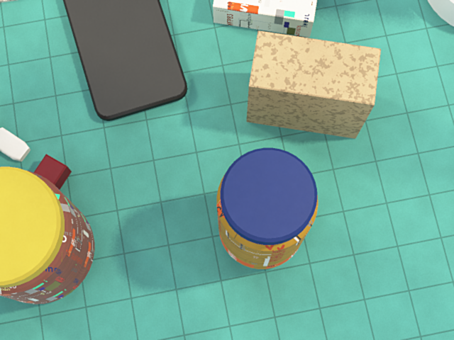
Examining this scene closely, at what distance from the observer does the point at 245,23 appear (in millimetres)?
574

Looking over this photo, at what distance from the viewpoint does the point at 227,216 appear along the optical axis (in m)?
0.428

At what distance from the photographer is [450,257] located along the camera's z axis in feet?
1.754

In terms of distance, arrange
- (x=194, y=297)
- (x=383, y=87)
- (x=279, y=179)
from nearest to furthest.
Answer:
(x=279, y=179) → (x=194, y=297) → (x=383, y=87)

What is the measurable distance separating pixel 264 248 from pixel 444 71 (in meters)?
0.233

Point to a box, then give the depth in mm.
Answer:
(312, 84), 488 mm

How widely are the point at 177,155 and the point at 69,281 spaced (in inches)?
4.95

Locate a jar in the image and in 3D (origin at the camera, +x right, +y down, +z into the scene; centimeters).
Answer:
[265, 207], at (2.3, 2.2, 42.8)

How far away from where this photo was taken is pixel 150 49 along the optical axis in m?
0.566

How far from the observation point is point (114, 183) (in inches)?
21.64

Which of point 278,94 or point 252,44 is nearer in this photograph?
point 278,94

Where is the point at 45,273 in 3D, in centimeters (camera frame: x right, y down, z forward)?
(-11.1, 6.3, 44.6)

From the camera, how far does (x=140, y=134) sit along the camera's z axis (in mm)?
559

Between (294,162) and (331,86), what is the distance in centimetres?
7.9

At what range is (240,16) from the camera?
56.4cm

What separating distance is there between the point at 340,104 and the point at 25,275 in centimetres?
23.1

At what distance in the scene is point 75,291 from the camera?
20.84 inches

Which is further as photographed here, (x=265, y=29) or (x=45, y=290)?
(x=265, y=29)

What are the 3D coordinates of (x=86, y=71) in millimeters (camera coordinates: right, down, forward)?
(-108, -76, 561)
